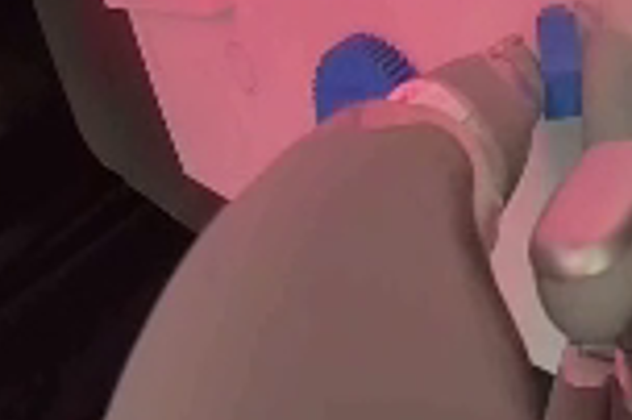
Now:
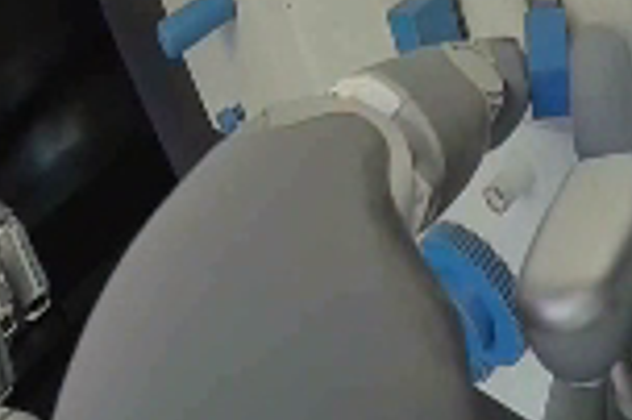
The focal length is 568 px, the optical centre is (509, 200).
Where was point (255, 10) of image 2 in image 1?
out of view
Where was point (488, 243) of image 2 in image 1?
[399, 52]
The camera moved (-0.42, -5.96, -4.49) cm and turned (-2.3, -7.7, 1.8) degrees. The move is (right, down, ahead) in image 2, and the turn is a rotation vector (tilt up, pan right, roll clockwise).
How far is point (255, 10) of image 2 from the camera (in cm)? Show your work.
Same point in image 1: out of view, so can't triangulate
Depth by eye ≈ 24.0 cm
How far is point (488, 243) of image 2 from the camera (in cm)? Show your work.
Same point in image 1: (399, 52)
Lens distortion: too large to triangulate
Depth by eye ≈ 22.9 cm
